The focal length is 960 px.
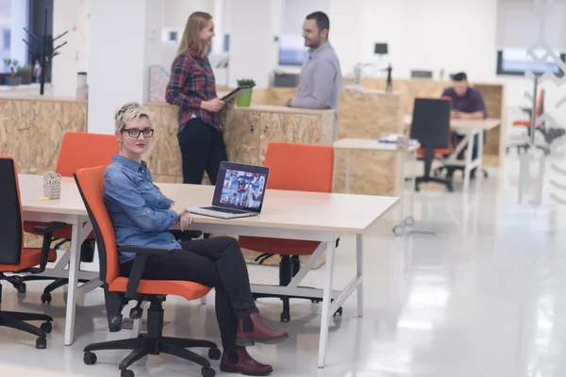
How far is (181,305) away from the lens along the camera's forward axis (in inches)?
226

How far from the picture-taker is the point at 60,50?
12.1m

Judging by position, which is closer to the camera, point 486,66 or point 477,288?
point 477,288

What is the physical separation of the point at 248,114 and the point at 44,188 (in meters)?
2.27

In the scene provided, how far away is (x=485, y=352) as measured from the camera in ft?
16.4

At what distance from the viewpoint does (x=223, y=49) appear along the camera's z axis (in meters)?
16.1

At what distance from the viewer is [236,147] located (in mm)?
6941

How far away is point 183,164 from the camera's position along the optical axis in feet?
22.0

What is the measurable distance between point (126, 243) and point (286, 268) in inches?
58.6

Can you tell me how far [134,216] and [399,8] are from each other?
13498 mm

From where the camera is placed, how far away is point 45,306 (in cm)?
566

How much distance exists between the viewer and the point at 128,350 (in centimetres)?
481

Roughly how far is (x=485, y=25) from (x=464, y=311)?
11.7 meters

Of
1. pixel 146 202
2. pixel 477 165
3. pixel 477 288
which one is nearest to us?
pixel 146 202

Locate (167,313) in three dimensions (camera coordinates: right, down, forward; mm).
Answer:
(-668, 722, 5559)

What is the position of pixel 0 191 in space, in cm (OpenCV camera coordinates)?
(-134, 2, 457)

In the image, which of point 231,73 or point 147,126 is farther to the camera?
point 231,73

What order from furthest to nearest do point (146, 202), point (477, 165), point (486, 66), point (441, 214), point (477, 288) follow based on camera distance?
point (486, 66) > point (477, 165) > point (441, 214) > point (477, 288) > point (146, 202)

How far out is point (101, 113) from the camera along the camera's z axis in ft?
23.3

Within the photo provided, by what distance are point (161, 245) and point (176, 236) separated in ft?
2.83

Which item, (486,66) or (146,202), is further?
(486,66)

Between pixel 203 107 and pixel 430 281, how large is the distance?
6.50ft

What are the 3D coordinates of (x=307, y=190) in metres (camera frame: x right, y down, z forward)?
(0.14, 0.01, 5.76)
